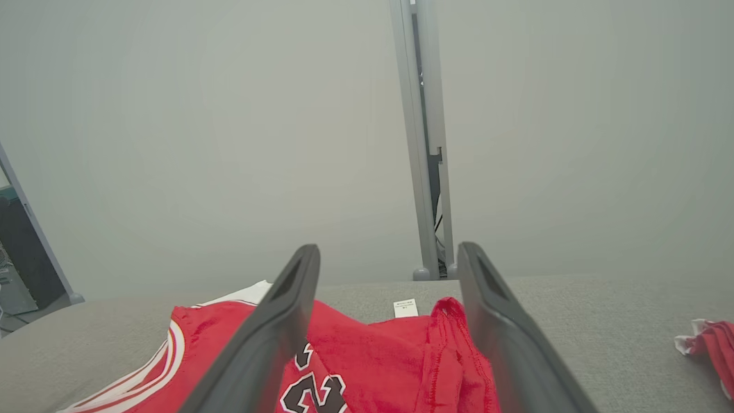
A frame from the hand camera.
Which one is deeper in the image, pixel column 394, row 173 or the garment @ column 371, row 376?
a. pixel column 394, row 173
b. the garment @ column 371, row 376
a.
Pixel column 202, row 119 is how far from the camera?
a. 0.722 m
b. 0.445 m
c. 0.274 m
a.
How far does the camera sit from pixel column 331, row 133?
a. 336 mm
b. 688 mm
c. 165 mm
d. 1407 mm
b.
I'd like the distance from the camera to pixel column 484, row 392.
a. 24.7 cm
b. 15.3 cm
a.
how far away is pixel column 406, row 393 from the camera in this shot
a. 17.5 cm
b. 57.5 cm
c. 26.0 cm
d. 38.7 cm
c.
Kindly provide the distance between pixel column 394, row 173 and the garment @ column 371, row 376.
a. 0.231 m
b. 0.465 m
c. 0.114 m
b.
